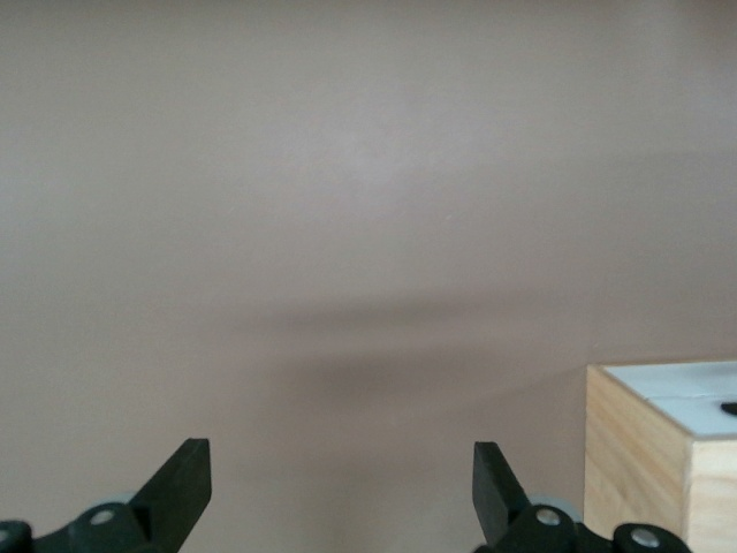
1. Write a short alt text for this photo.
Two black gripper fingers in front of a mostly bare greyish surface, with part of a wooden box at the lower right.
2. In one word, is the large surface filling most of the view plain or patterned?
Plain
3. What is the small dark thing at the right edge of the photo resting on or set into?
It is on the white top of the light wooden box.
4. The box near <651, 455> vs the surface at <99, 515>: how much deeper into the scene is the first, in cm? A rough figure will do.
35 cm behind.
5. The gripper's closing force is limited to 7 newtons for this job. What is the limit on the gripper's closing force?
7 newtons
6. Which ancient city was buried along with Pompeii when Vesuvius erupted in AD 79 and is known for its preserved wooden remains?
Herculaneum
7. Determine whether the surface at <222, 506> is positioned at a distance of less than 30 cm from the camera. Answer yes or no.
no
